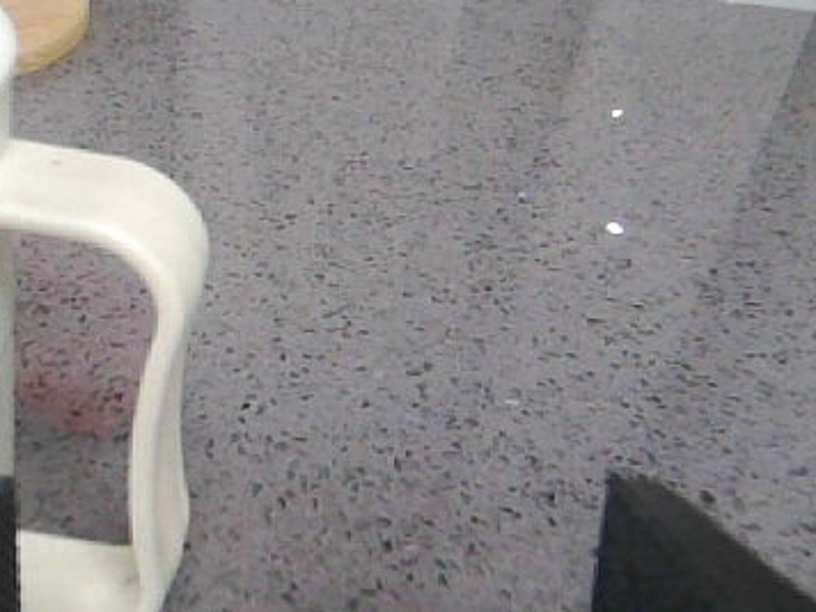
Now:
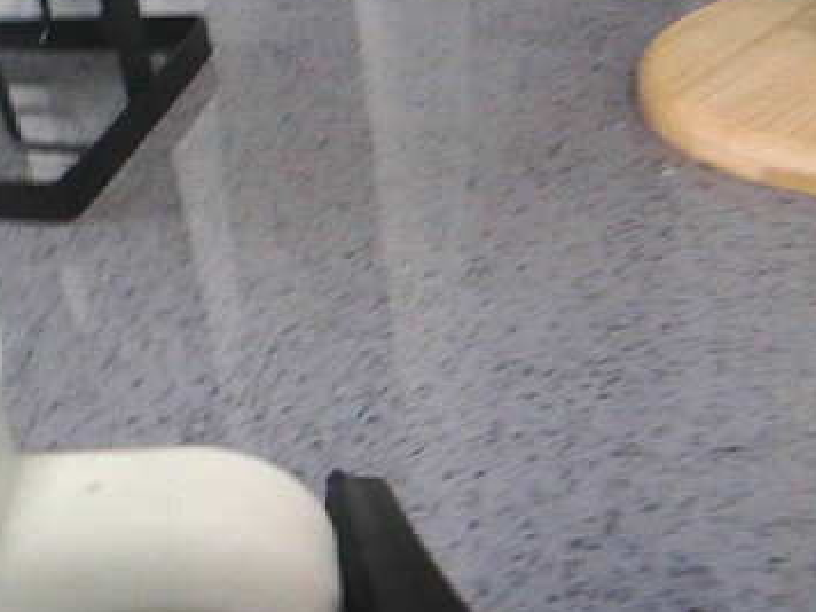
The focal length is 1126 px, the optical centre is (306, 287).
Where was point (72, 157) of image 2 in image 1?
out of view
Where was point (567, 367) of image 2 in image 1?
out of view
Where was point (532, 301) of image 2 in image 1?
out of view
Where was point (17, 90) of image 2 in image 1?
out of view
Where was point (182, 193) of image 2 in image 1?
out of view
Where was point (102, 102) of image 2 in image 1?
out of view
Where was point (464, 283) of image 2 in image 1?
out of view
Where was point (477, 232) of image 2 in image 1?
out of view
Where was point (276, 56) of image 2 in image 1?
out of view
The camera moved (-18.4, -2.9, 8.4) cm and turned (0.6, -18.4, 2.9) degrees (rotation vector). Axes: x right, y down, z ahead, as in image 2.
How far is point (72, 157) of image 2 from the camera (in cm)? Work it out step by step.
Same point in image 1: out of view, so can't triangulate
Depth ≈ 34.7 cm
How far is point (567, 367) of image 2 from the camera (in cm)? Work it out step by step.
Same point in image 1: out of view, so can't triangulate
Depth ≈ 24.6 cm
